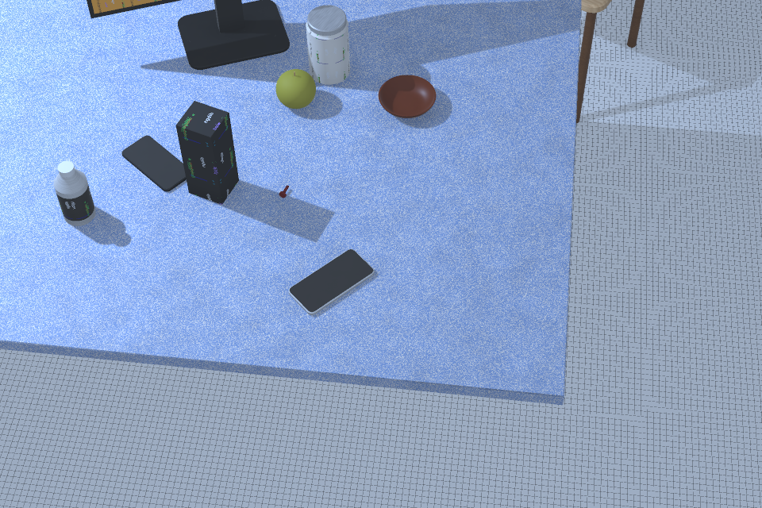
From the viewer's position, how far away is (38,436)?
324.8 cm

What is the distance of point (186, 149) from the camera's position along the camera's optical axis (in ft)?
8.067

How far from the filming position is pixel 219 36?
9.259 feet

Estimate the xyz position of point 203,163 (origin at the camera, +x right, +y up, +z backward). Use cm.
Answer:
(-33.4, 17.1, -246.7)

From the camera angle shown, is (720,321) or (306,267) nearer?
(306,267)

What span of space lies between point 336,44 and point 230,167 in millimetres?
349

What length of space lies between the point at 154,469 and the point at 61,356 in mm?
428

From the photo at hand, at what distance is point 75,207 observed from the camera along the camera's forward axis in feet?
8.126

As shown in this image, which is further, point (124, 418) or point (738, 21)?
point (738, 21)

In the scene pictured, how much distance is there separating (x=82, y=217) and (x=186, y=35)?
1.762 ft

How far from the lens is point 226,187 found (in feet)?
8.333

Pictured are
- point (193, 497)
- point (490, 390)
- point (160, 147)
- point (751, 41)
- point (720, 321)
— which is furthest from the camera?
point (751, 41)

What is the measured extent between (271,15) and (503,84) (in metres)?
0.536

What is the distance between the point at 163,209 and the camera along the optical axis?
100.10 inches

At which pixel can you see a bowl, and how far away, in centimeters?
[407, 96], 271.7 centimeters

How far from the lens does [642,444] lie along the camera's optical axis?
3.218 metres

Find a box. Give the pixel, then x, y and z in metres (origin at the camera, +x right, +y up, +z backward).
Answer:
[208,152], at (-0.320, 0.189, -2.433)

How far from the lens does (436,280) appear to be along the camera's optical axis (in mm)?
2433

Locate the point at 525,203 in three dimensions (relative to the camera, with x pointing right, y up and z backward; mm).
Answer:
(279, 98, -2544)
